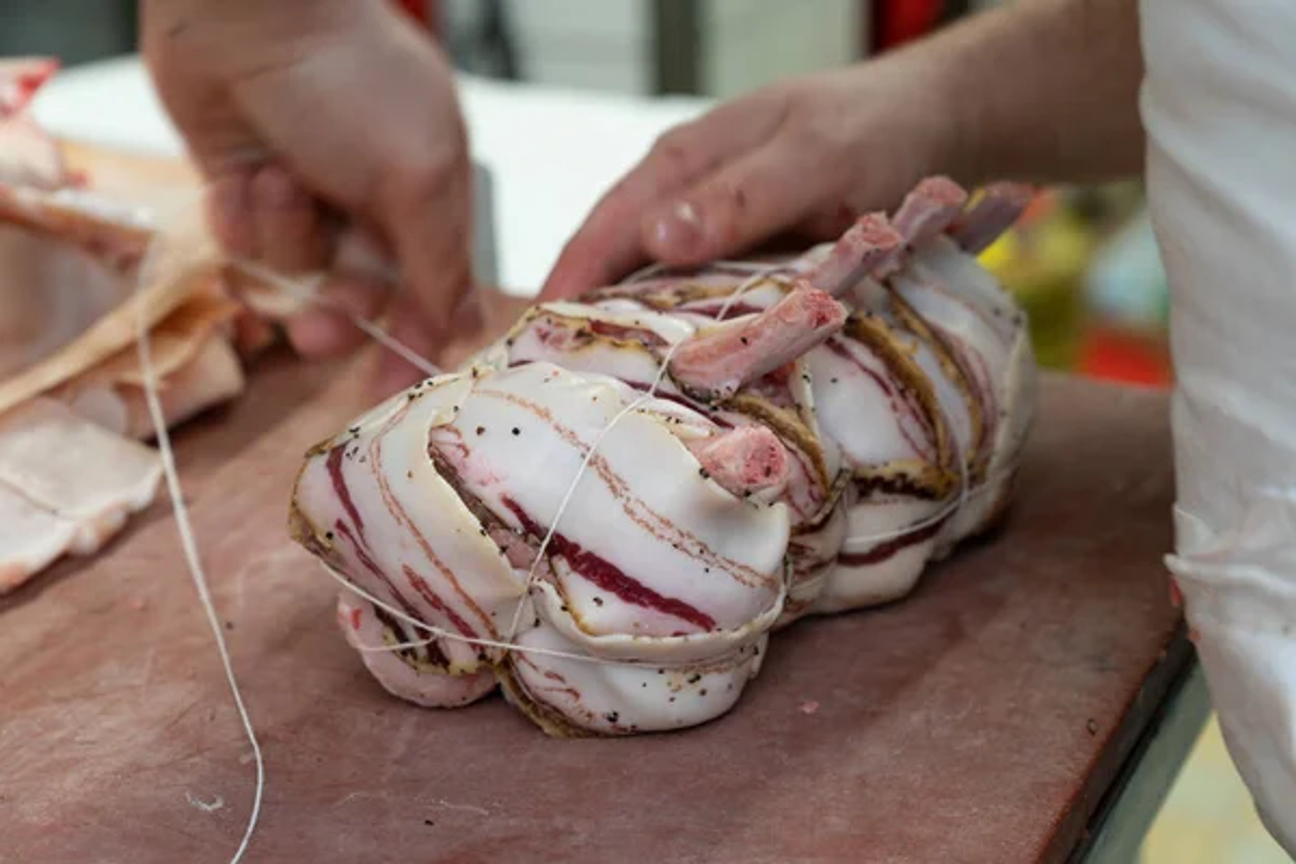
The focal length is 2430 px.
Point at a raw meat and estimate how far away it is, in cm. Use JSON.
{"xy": [679, 471], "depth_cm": 69.4}
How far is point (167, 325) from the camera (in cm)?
92.7
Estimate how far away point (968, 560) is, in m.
0.823
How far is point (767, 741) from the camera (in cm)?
73.1
